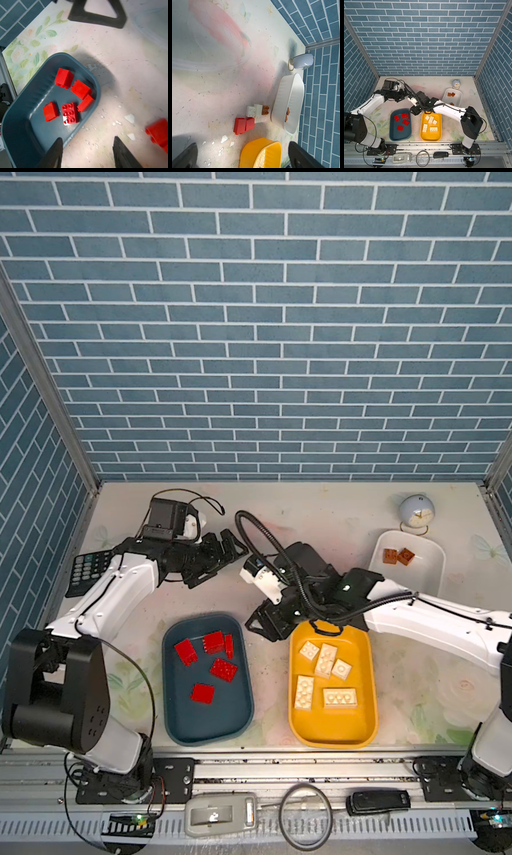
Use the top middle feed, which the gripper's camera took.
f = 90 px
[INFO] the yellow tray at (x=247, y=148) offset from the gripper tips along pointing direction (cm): 12.7
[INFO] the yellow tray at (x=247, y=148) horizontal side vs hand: right
